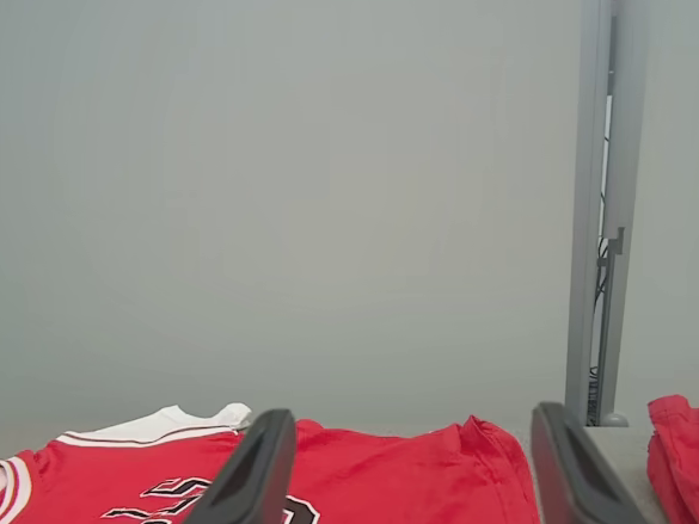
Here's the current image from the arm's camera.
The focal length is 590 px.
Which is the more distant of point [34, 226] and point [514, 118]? point [34, 226]
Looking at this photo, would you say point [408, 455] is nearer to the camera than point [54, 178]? Yes
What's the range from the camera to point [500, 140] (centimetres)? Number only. 72.9
